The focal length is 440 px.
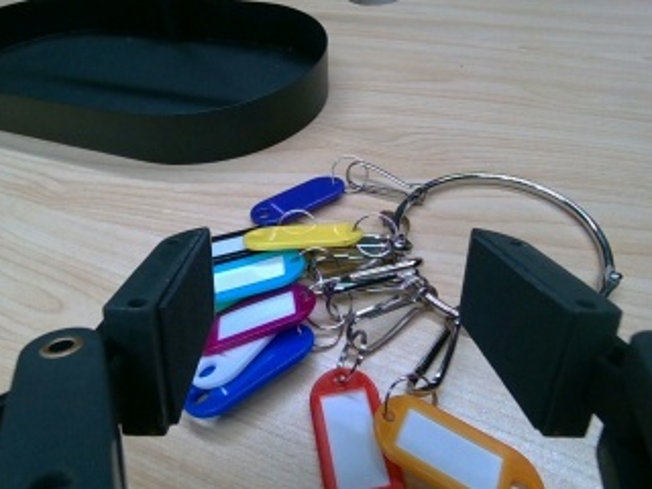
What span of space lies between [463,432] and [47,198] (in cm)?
21.5

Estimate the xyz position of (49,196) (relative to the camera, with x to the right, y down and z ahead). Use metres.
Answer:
(-0.140, -0.024, 0.217)

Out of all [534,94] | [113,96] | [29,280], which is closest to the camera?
[29,280]

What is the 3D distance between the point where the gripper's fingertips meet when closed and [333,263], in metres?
0.056

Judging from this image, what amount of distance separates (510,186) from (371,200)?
6.6 cm

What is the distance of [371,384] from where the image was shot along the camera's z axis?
5.49 inches

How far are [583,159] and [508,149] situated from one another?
35 millimetres

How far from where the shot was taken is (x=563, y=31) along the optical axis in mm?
333

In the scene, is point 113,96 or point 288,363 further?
point 113,96

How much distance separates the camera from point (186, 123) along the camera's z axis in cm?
21.4

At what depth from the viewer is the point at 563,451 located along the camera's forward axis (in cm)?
13.0

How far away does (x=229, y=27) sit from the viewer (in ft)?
1.081

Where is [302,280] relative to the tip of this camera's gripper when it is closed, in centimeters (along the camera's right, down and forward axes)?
(-1.2, 0.7, 5.5)

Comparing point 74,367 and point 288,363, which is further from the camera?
point 288,363

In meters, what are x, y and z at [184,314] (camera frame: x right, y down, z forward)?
(-0.026, 0.013, 0.080)

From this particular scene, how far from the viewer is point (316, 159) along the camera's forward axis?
0.231 m

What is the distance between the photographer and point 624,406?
6.6cm

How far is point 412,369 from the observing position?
14.7 cm

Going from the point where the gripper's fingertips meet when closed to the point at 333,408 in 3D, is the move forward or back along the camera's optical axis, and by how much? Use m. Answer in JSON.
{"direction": "forward", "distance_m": 0.022}

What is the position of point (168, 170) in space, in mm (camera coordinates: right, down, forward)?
(-83, -39, 229)

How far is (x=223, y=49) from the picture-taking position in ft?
1.074

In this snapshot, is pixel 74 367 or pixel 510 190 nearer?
pixel 74 367

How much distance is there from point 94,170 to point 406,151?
166 mm

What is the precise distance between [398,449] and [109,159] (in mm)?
208

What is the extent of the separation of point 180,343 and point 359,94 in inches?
9.21

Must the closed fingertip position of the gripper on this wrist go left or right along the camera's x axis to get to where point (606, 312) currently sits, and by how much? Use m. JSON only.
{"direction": "right", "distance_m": 0.040}

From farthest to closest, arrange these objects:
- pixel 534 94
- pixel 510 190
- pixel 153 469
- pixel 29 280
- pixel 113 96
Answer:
pixel 113 96 → pixel 534 94 → pixel 510 190 → pixel 29 280 → pixel 153 469
